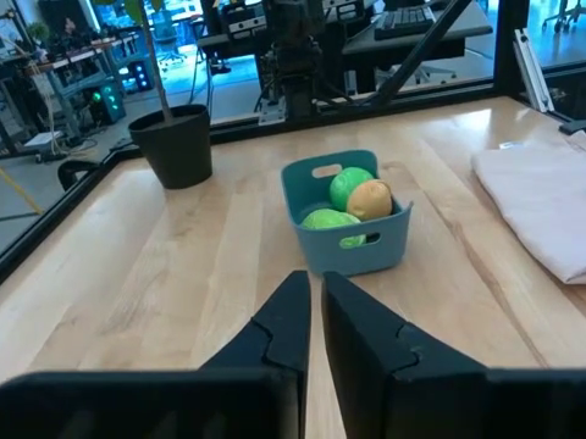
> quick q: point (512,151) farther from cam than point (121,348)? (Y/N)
Y.
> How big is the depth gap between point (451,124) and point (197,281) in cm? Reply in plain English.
Looks like 24.8 centimeters.
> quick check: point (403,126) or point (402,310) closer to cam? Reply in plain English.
point (402,310)
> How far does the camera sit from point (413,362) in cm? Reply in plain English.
I'd estimate 6.0 centimeters.
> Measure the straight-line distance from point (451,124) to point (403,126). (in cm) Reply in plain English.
Approximately 7.4 centimeters.
